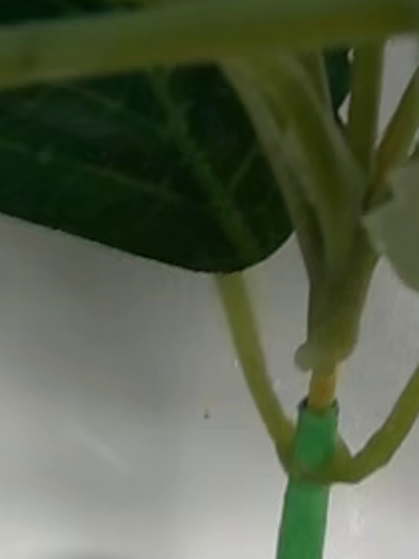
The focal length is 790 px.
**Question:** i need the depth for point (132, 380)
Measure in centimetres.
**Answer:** 11.3

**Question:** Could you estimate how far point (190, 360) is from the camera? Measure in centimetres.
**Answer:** 11.0

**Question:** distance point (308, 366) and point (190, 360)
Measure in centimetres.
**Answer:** 1.6

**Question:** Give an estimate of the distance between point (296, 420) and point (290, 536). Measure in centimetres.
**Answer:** 1.8

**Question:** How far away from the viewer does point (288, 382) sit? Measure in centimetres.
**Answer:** 10.9

